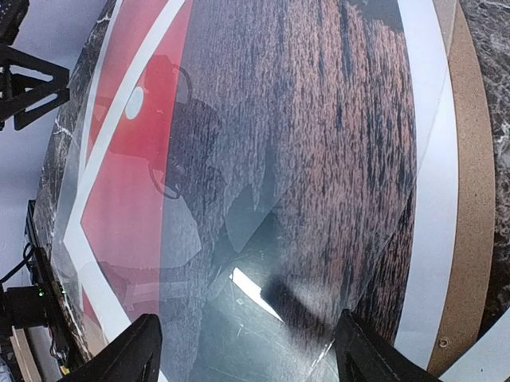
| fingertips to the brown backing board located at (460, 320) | 8.2 centimetres |
